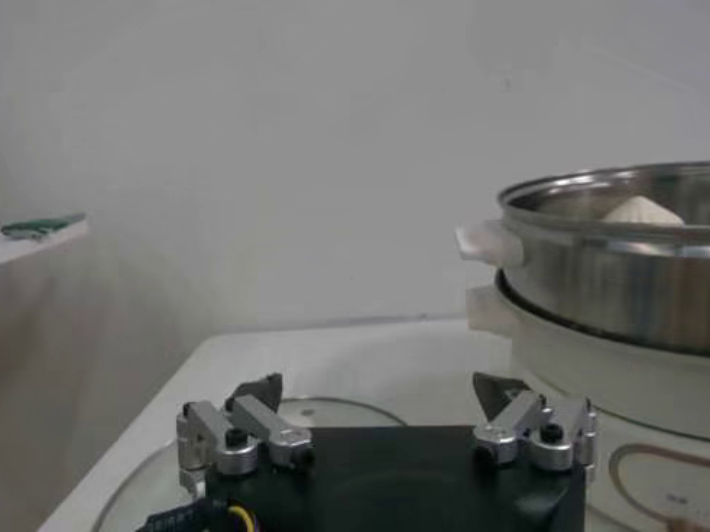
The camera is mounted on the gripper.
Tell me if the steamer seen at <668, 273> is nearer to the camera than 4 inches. No.
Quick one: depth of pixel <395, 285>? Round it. 28 inches.
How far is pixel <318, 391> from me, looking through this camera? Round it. 22 inches.
